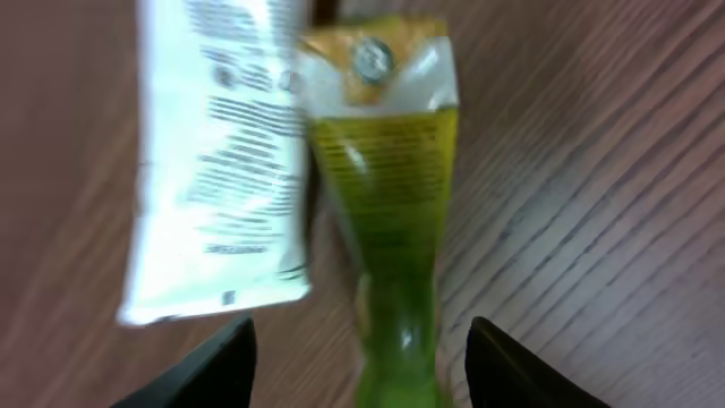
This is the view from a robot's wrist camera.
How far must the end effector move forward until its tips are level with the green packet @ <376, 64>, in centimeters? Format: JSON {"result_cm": 2.6}
